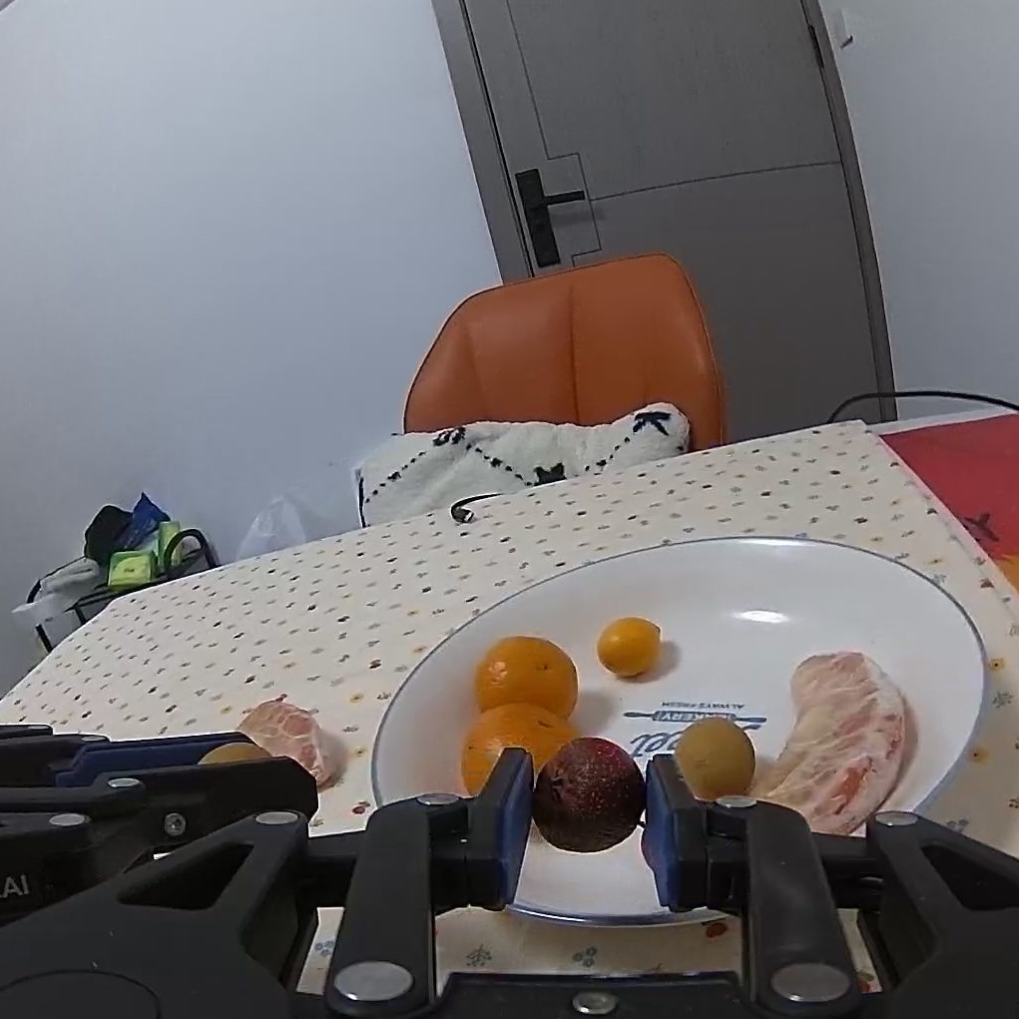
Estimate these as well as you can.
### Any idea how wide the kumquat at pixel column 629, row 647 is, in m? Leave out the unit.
0.027

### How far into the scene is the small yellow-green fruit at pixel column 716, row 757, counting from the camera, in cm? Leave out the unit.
22.3

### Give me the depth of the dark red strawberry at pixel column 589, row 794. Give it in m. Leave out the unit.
0.125

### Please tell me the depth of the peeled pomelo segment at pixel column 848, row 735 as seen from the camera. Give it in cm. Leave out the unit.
21.2

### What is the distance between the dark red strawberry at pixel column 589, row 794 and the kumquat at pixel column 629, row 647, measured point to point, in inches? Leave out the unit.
7.0

